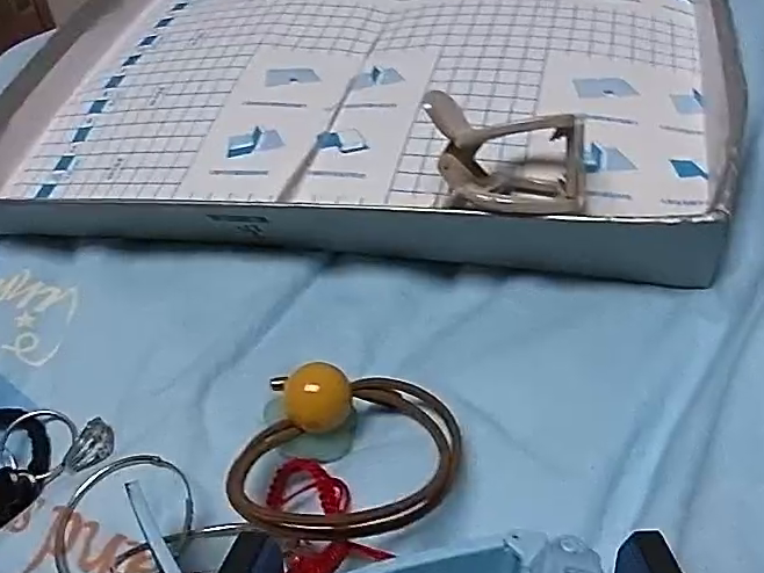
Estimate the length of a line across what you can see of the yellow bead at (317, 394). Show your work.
True span ≈ 1.8 cm
Edge pixels: (317, 361), (317, 433)
Span in pixels = 433 − 361 = 72 px
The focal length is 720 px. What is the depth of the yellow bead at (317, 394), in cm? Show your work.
Distance from the camera = focal length × true span / span in pixels = 720 × 1.8 / 72 = 18.0 cm
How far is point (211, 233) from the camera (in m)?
0.252
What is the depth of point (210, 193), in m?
0.288
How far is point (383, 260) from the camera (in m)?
0.248
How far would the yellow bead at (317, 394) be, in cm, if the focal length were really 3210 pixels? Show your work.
Distance from the camera = focal length × true span / span in pixels = 3210 × 1.8 / 72 = 80.2 cm
